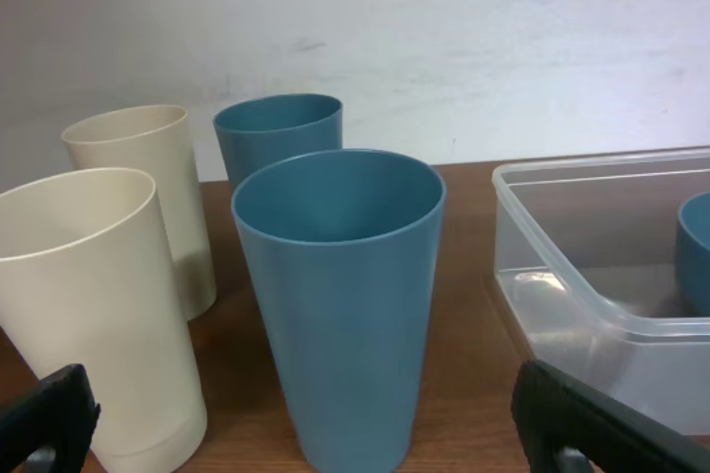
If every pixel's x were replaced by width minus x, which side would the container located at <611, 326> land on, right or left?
left
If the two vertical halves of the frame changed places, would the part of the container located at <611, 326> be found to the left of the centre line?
yes
